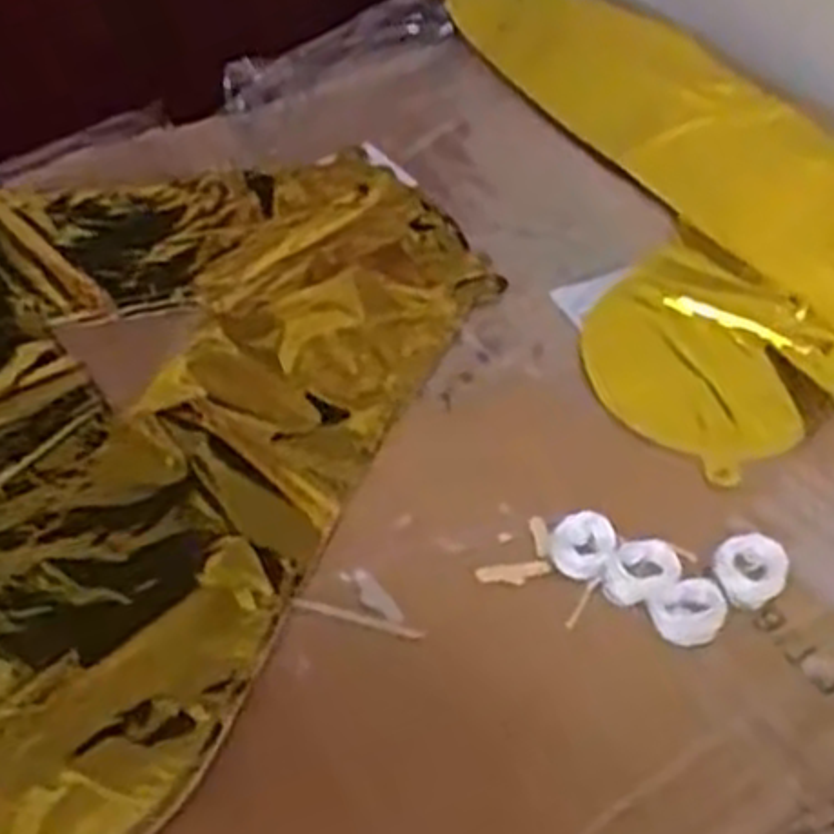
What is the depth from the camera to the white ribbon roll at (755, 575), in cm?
47.8
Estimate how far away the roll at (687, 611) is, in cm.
46.3
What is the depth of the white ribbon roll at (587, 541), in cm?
48.6
